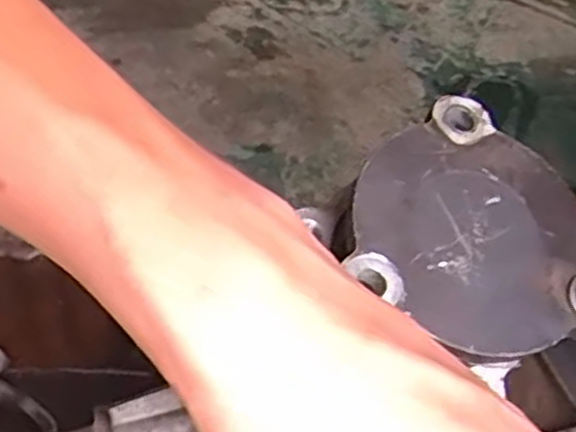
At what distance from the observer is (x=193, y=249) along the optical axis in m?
0.171

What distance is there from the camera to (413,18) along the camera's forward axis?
2.794 ft

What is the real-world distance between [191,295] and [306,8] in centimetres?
72.3

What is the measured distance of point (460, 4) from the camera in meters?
0.890

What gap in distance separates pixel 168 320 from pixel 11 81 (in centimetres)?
6.3

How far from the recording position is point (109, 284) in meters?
0.172

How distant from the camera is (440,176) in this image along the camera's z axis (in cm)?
23.8

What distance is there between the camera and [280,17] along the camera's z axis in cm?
83.4

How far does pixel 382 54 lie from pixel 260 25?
13.2cm

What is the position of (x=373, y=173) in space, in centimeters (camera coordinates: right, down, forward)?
(2.5, -1.3, 23.2)

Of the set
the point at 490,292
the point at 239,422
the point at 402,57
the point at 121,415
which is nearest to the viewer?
the point at 239,422

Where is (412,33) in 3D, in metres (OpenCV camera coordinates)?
(0.129, -0.190, 0.829)

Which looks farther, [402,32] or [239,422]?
[402,32]

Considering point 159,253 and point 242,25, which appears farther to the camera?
point 242,25

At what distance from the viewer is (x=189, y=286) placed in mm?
168

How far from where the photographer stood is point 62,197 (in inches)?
6.75

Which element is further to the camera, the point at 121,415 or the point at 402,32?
the point at 402,32

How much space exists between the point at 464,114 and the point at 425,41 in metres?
0.600

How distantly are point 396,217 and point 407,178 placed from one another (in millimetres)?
14

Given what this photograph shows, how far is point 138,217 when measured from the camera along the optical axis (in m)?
0.170

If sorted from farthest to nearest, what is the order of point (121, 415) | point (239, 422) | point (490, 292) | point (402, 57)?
point (402, 57) > point (121, 415) > point (490, 292) > point (239, 422)

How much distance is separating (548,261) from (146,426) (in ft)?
0.446

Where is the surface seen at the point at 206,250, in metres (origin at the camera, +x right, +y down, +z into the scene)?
(-0.017, 0.007, 0.171)
